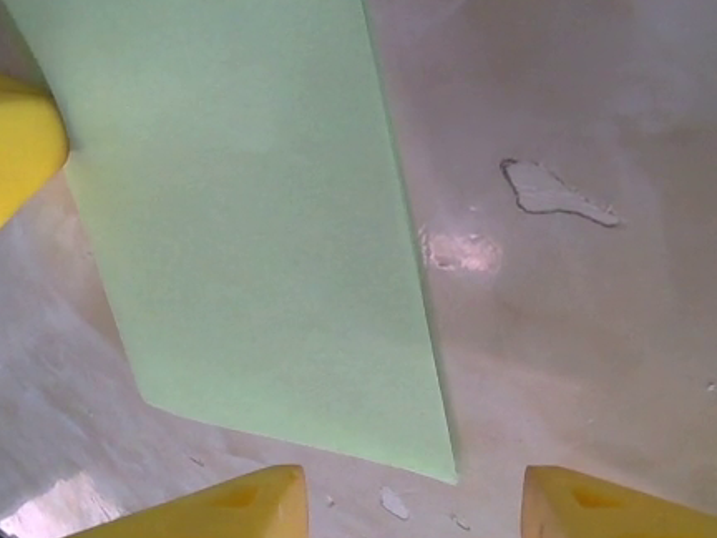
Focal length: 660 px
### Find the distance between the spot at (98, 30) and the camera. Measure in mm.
approximately 131 millimeters

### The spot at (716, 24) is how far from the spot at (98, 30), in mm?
approximately 113 millimeters

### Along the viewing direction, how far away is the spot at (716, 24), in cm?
approximately 6.5 centimeters

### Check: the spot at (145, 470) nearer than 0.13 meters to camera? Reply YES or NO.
NO

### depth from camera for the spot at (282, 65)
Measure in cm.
approximately 10.5 centimeters

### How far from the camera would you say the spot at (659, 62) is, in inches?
approximately 2.8 inches

